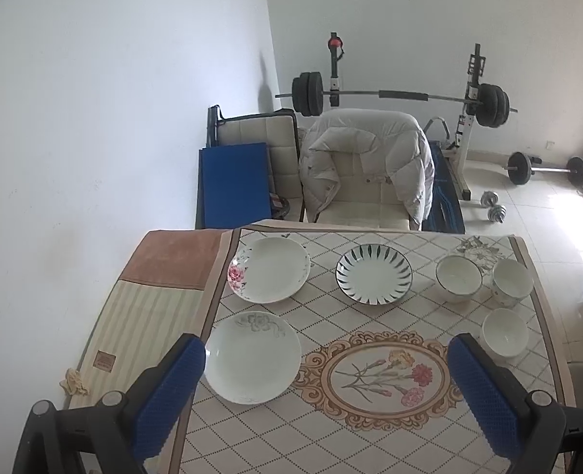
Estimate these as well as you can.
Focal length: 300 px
Does pixel (298, 318) fall at a range of less than 26 cm from the camera?
no
Going by depth from the camera, is pixel (338, 164) the nearer one relative to pixel (482, 404)?
no
Compute the depth of pixel (337, 195) in camera coordinates. Give it in cm. No need to be exact. Leave out the unit.
134
Are the camera and pixel (158, 203) separated by more than 200 cm?
no
Which sits further from the lens, pixel (565, 169) or pixel (483, 370)?
pixel (565, 169)
